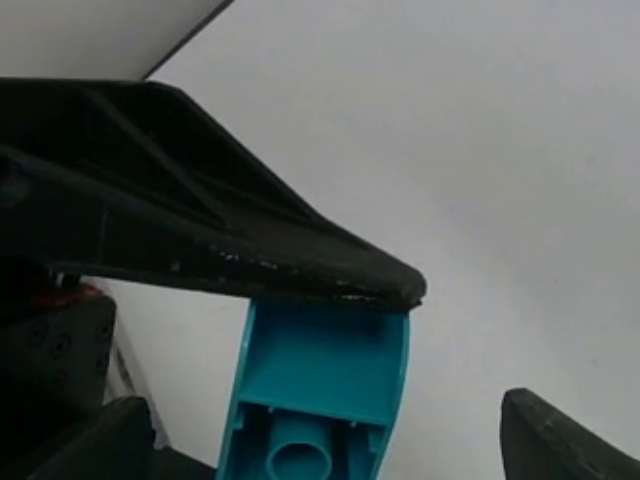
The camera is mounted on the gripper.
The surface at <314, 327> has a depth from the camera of 0.154 m.
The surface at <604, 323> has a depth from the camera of 0.419 m.
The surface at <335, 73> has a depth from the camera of 0.610 m.
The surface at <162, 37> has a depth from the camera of 0.805 m.
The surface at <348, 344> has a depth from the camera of 0.152 m.
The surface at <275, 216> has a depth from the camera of 0.166 m.
